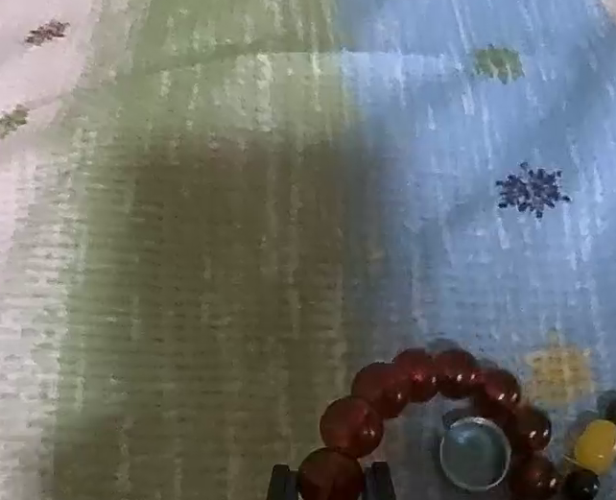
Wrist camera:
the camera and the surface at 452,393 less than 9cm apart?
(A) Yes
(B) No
(B)
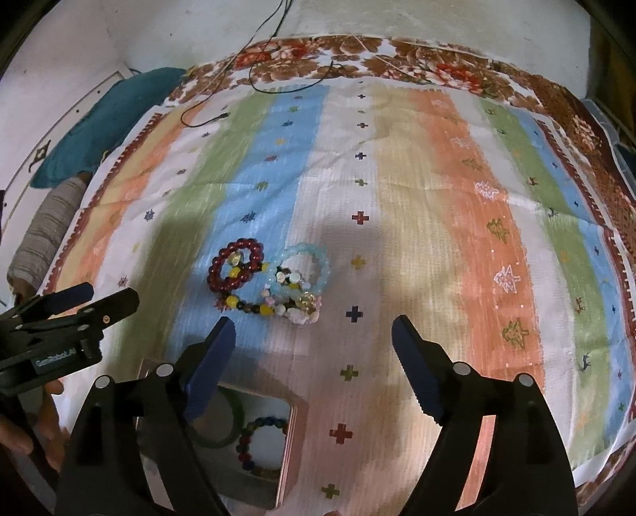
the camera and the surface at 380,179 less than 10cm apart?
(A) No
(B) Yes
(A)
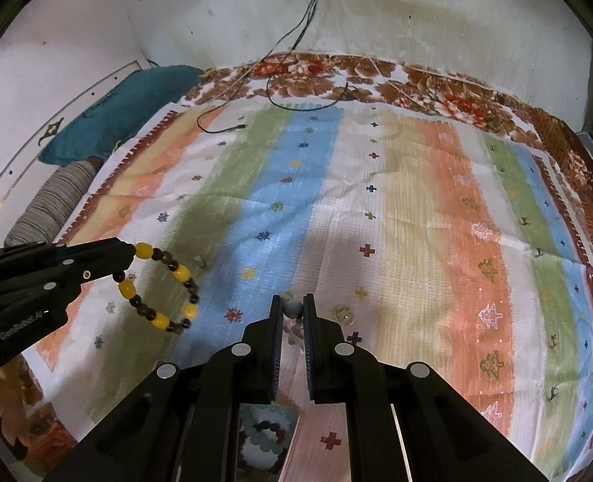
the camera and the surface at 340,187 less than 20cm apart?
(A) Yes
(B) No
(B)
